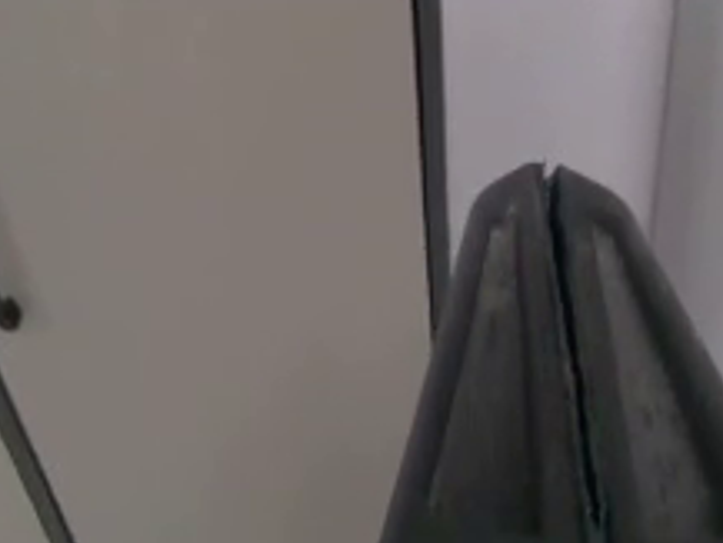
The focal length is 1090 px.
How far from the point at (348, 521) is the point at (144, 291)?
(A) 220mm
(B) 142mm
(C) 342mm
A
How far from the point at (384, 258) is the point at (414, 284)? Give it in millimetres.
23mm
How far from the point at (341, 408) is the point at (148, 148)?
(A) 356mm
(B) 198mm
B
Which one is farther, camera-wise: the point at (348, 521) or the point at (148, 148)?
(A) the point at (348, 521)
(B) the point at (148, 148)
A
Tell me how far into the scene the point at (384, 258) sits, measured from the camera.
(A) 2108mm
(B) 555mm
(C) 1081mm
B
How much distance separates the camera from the point at (144, 291)?
(A) 573mm
(B) 1050mm
(C) 3524mm
(D) 1923mm
A
